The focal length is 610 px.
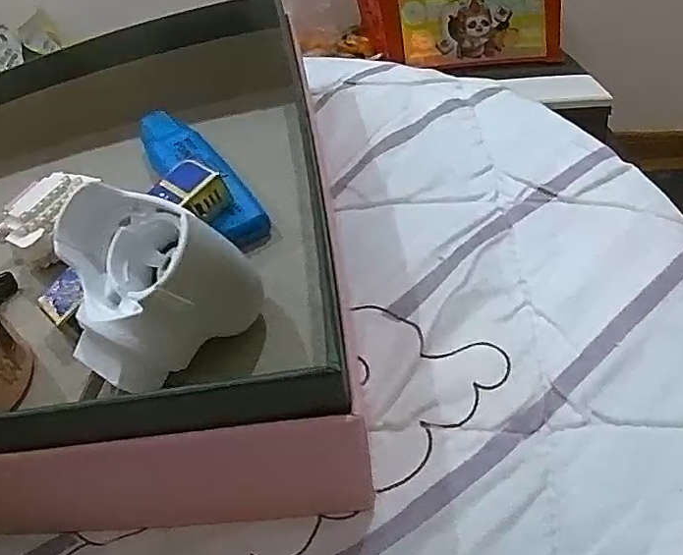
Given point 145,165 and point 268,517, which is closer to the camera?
point 268,517

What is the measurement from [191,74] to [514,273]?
195mm

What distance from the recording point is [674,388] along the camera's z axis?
0.554 feet

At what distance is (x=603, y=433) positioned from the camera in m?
0.161

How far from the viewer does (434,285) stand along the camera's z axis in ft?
0.679

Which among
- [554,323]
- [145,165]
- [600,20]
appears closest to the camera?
[554,323]

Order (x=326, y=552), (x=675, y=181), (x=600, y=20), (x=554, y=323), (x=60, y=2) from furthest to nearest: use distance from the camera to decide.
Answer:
(x=675, y=181), (x=600, y=20), (x=60, y=2), (x=554, y=323), (x=326, y=552)

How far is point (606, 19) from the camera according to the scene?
3.852ft

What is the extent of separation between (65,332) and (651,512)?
19.7 centimetres

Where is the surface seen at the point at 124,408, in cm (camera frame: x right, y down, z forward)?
(-4.5, 2.7, 11.8)

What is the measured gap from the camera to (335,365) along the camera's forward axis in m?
0.116

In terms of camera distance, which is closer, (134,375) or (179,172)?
(134,375)

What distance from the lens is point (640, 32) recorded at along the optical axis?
1.200 m

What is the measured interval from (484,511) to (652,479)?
52mm

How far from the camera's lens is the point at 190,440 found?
0.410 feet

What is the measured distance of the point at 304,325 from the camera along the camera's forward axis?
19.9 cm

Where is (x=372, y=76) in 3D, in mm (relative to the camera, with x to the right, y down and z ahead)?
(21, -109, 318)

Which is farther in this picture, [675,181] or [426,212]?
[675,181]

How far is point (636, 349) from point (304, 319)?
4.37 inches

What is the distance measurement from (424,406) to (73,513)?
106mm

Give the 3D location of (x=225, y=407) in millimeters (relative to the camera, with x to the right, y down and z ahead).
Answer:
(-23, 26, 120)

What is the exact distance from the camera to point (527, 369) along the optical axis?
0.179 meters

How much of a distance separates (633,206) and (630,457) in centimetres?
11.3
